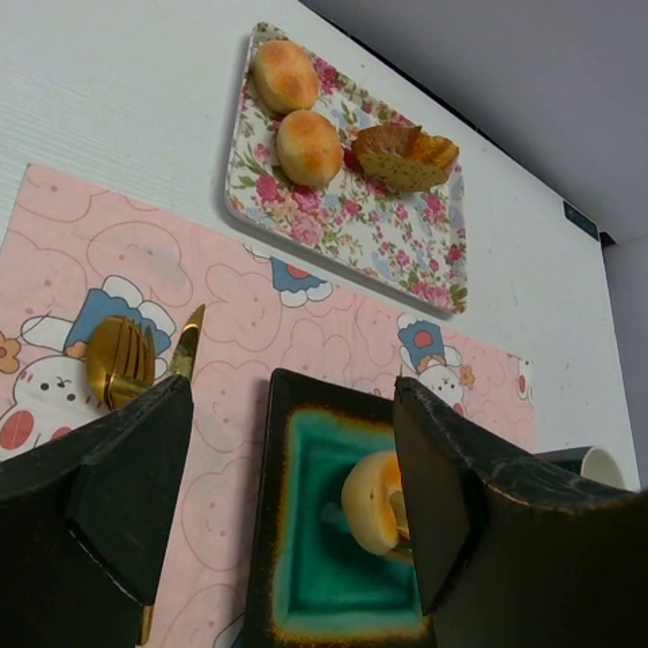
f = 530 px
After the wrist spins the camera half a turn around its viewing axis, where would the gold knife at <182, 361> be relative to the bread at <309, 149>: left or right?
right

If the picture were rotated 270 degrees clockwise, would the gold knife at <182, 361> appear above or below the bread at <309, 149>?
below

